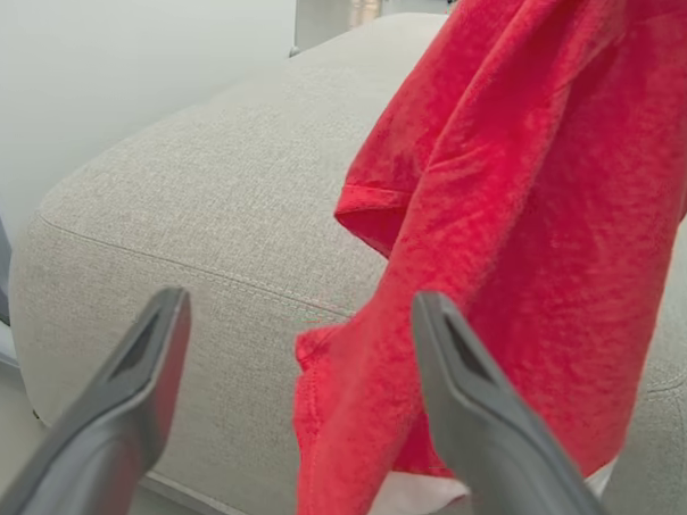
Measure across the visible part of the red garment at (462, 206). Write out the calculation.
Real span ≈ 12.3 cm
Edges: (353, 166), (663, 280)
Span in pixels = √((663 - 353)² + (280 - 166)²) = 330 px
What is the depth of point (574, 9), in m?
0.159
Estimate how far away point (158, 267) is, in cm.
41.1
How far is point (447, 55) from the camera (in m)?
0.188
